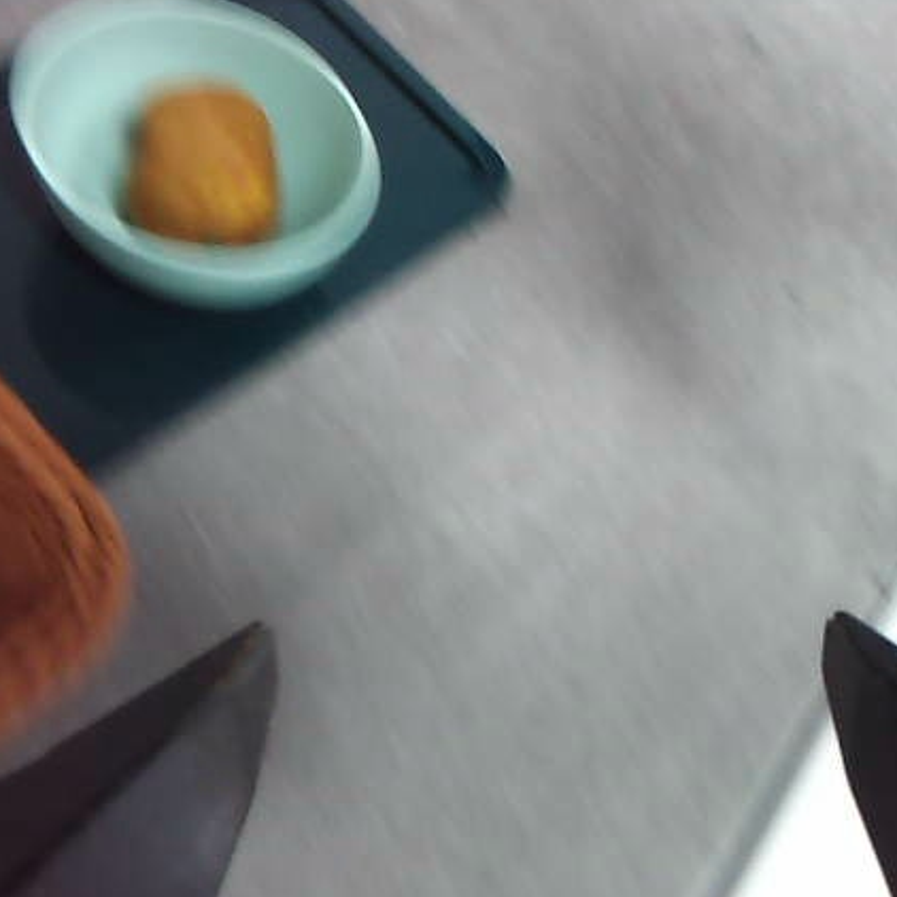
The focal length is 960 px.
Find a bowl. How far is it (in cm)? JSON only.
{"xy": [96, 60], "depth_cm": 37.0}
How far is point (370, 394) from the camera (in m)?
0.391
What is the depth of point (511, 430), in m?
0.409
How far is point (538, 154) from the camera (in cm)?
49.6
